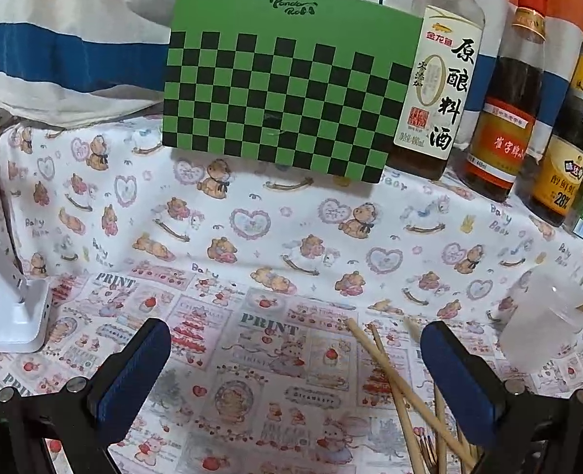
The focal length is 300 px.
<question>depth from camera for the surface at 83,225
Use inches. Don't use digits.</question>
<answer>eleven inches</answer>
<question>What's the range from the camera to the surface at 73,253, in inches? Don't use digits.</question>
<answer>twelve inches</answer>
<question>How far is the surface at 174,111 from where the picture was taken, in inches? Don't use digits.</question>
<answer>eight inches</answer>
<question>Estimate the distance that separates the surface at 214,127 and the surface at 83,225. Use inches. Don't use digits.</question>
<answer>nine inches</answer>
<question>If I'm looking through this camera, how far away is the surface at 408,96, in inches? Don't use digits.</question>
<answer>nine inches</answer>
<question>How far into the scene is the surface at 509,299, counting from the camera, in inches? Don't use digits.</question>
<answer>twelve inches</answer>
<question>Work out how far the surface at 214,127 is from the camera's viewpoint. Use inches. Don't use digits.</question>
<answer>eight inches</answer>
